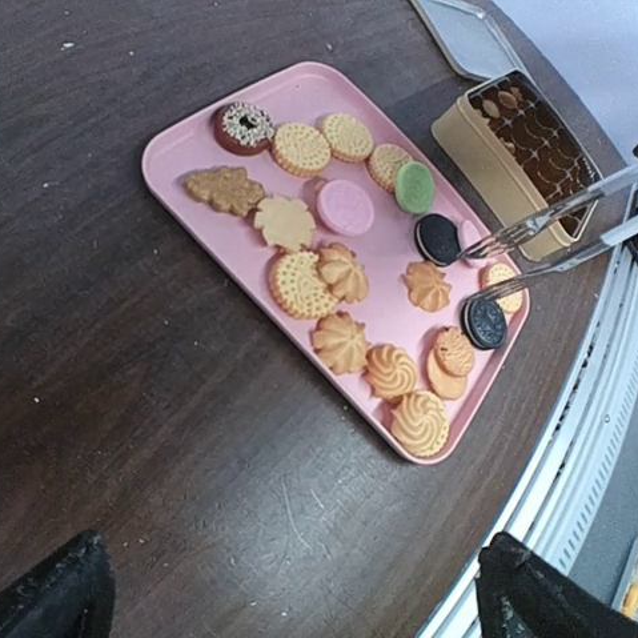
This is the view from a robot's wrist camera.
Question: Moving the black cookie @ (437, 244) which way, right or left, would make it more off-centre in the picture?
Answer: right

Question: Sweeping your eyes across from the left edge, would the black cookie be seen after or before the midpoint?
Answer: after

